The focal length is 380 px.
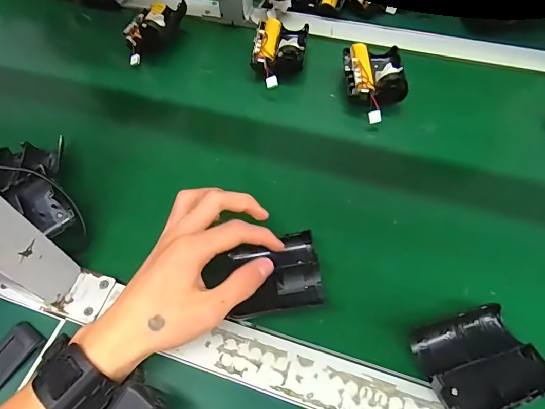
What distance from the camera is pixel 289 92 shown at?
19.23 inches

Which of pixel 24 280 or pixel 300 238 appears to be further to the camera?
pixel 300 238

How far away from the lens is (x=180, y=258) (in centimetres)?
27.0

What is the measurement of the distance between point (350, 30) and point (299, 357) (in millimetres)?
440

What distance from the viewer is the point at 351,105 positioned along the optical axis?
43.9cm

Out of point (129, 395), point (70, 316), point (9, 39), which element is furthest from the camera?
point (9, 39)

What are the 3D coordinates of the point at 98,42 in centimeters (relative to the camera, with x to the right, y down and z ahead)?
(-30.7, -28.5, 66.4)

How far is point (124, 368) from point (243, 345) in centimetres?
9.1

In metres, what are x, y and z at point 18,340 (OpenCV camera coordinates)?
(-0.207, 0.111, 0.308)

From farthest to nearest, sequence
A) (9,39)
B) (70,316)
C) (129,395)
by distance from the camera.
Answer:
(9,39), (70,316), (129,395)

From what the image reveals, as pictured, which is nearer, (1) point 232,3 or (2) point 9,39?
(1) point 232,3

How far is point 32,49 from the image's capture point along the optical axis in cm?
86.9

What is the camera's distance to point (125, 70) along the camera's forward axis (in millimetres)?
694

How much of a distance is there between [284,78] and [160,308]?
13.17 inches

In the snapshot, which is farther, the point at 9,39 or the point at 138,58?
the point at 9,39

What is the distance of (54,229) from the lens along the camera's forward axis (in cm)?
34.4

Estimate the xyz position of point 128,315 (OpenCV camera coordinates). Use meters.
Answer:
(-0.101, 0.078, 0.265)

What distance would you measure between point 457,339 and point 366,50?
1.089 feet

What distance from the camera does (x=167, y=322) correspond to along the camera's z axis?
0.872 ft

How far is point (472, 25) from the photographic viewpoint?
0.516 meters

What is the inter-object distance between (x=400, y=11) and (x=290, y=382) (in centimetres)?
49.6

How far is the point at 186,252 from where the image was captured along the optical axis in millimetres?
271

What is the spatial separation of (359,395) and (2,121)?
1.857 ft
